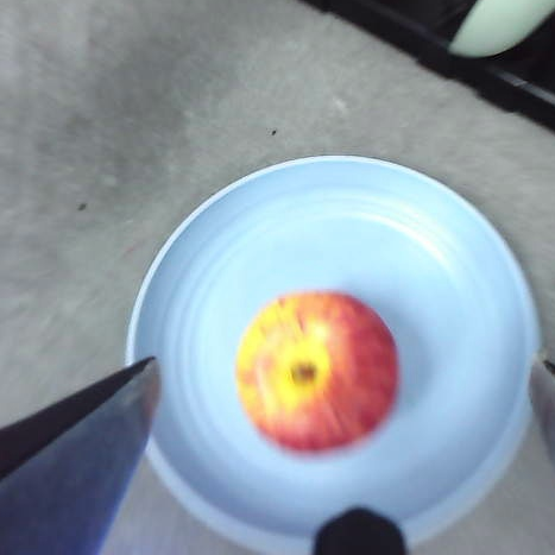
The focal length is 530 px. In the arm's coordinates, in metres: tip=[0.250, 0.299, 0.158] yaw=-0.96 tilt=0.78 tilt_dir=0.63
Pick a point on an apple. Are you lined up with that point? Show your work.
Apple: pixel (316, 370)
Where the gripper would land if lowered straight down: (353, 419)
Gap right in the picture ~ -0.015 m
Gap up in the picture ~ 0.019 m
Picture right, in the arm's axes = (cos(yaw), sin(yaw)) = (cos(-0.96), sin(-0.96)) = (0.574, -0.819)
Picture up, in the arm's axes = (-sin(yaw), cos(yaw)) = (0.819, 0.574)
Move = gap right * picture right + gap up * picture up = -0.015 * (0.574, -0.819) + 0.019 * (0.819, 0.574) = (0.007, 0.023) m
Goal = tip + move = (0.250, 0.299) + (0.007, 0.023) = (0.257, 0.322) m
Distance to move = sqrt(0.007**2 + 0.023**2) = 0.024 m
Lined up (within 0.02 m)? 0.024 >= 0.02, so no
